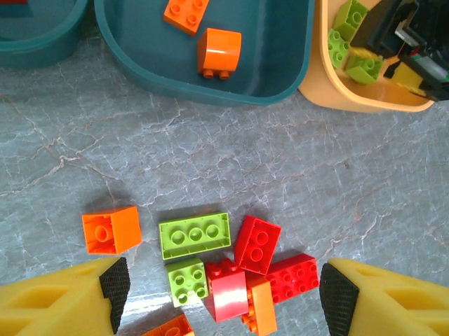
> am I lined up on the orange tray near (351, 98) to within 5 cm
No.
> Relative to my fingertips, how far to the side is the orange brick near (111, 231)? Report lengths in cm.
Left: 8.7 cm.
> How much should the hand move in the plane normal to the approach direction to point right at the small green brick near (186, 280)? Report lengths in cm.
Left: 3.3 cm and down: 11.7 cm.
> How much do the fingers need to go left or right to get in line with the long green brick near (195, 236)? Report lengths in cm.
Left: 2.7 cm.
